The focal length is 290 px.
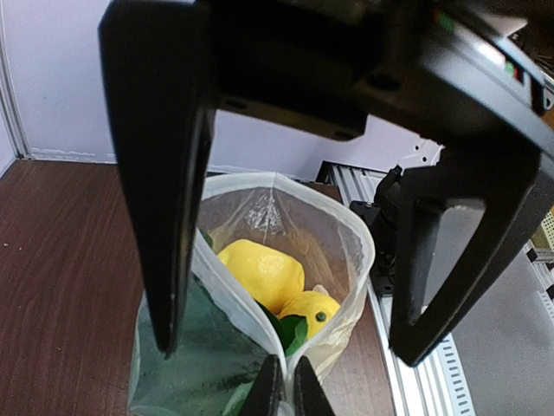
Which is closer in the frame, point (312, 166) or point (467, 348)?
point (467, 348)

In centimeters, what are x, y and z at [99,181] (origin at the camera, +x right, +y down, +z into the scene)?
(-33.0, -6.3, 44.8)

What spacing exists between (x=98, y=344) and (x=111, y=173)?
1.041 ft

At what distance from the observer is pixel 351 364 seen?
1.065ft

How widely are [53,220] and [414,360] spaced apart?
0.50 meters

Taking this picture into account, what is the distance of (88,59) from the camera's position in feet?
1.28

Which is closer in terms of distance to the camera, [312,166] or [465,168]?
[465,168]

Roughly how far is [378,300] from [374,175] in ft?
1.06

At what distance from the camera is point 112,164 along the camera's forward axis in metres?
0.49

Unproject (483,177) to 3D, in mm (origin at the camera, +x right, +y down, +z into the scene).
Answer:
(62, -12, 76)

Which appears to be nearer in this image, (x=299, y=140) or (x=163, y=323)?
(x=163, y=323)

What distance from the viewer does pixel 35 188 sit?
39.8 centimetres

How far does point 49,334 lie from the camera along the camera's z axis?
0.837ft

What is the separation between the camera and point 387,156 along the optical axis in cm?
61.8

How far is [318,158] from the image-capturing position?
60.3 centimetres

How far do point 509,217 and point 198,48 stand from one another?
8.4cm

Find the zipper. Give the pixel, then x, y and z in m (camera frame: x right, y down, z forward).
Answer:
(227, 299), at (-0.019, 0.028, 0.094)

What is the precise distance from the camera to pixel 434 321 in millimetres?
82
